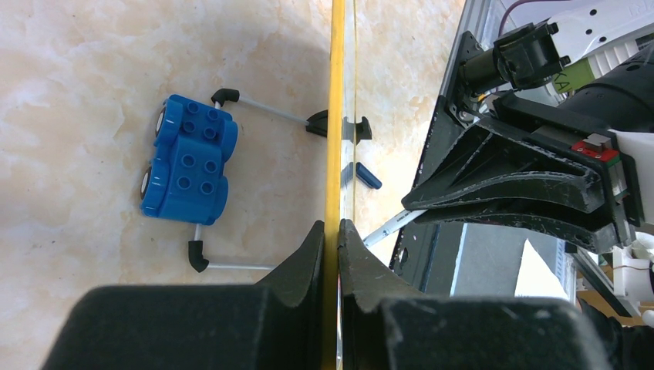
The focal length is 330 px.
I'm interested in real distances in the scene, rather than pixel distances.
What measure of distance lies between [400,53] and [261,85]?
248 millimetres

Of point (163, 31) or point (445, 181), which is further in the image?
point (163, 31)

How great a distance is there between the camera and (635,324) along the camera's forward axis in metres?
0.923

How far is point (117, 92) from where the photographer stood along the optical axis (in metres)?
0.246

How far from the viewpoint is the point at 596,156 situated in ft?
0.524

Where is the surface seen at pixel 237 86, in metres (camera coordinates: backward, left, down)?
(-0.309, 0.088, -0.091)

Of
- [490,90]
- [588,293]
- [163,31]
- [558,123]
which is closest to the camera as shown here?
[558,123]

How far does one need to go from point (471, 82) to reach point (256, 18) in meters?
0.376

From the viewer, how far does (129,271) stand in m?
0.234

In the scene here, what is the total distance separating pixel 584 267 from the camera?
0.784 meters

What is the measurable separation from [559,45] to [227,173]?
17.82 inches

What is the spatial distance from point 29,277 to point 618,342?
1275mm

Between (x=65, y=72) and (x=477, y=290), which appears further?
(x=477, y=290)

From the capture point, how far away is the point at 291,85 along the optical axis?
34.9cm

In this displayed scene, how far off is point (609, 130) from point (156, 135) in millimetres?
285

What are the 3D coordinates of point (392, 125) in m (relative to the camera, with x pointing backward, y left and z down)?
(-0.445, -0.081, -0.080)

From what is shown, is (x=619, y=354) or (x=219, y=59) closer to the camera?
(x=219, y=59)

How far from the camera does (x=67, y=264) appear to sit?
8.41 inches

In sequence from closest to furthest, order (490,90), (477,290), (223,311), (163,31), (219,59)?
(223,311), (163,31), (219,59), (477,290), (490,90)

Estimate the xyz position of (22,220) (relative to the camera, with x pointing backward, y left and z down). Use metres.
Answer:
(-0.203, 0.191, 0.022)

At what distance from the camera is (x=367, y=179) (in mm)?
389

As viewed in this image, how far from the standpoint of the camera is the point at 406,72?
0.482 m

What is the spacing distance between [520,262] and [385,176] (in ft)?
1.221
